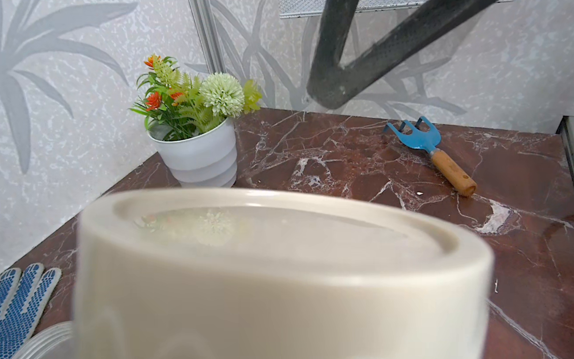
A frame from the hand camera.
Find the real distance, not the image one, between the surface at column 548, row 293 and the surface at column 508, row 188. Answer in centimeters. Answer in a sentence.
A straight line from the surface at column 548, row 293 to the surface at column 508, row 188 would be 16.1 cm long.
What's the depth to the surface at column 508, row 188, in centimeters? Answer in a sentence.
The surface at column 508, row 188 sits 42.5 cm from the camera.
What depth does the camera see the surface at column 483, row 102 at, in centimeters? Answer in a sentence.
From the lens, the surface at column 483, row 102 is about 57.6 cm away.
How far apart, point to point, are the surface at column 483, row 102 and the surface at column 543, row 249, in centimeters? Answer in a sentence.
The surface at column 483, row 102 and the surface at column 543, row 249 are 32.1 cm apart.
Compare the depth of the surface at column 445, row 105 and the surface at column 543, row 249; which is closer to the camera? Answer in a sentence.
Of the two, the surface at column 445, row 105 and the surface at column 543, row 249, the one nearest the camera is the surface at column 543, row 249.
